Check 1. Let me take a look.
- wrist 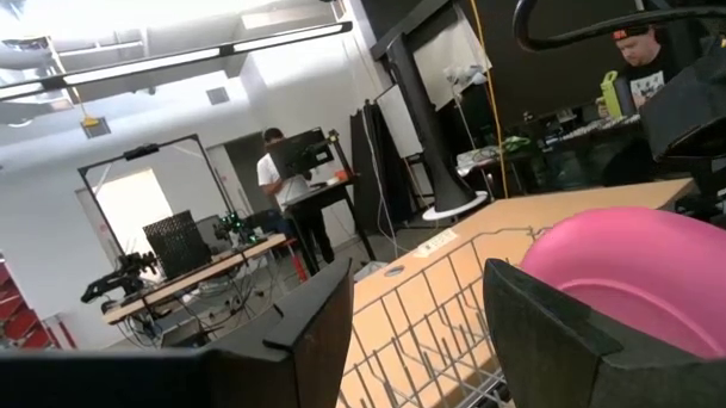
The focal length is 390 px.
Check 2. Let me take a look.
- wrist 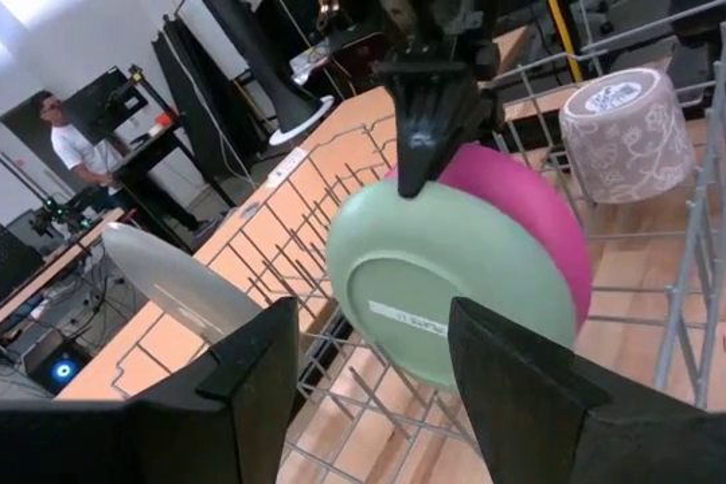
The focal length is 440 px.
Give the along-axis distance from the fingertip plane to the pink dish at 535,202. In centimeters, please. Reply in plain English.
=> It's 16.6 centimetres.
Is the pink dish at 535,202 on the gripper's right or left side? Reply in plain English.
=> Right, no doubt.
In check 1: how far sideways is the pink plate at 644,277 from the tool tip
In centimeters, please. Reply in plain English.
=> Roughly 12.5 centimetres right for the pink plate at 644,277.
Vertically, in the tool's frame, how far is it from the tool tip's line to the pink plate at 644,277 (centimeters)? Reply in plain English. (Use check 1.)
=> 4.6 centimetres down.
